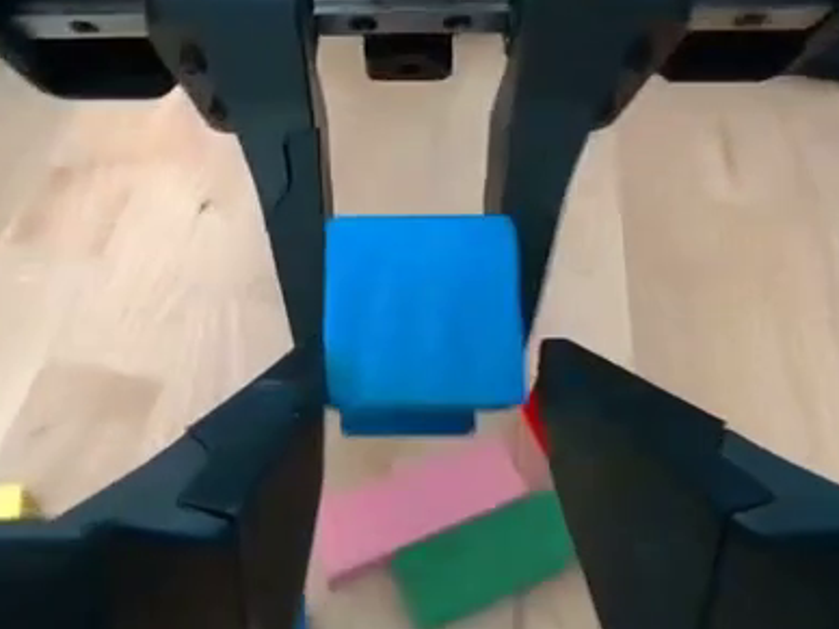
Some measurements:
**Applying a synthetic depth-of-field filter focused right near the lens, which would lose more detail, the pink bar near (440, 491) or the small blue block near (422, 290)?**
The pink bar.

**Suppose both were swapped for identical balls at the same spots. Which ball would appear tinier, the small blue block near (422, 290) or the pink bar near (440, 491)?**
The pink bar.

